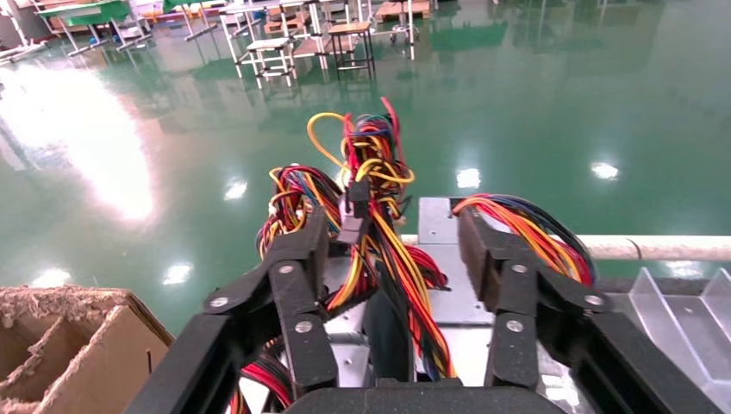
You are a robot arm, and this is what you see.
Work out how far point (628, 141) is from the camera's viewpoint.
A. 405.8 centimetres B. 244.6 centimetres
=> B
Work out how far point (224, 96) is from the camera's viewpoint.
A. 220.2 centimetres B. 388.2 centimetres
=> B
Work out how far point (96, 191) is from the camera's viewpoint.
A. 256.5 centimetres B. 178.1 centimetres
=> A
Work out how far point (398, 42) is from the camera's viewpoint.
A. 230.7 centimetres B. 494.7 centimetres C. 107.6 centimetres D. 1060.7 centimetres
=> B
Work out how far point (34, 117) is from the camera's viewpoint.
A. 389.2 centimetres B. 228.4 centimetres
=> A
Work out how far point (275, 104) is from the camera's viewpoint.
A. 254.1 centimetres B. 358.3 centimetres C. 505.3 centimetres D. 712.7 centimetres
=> B
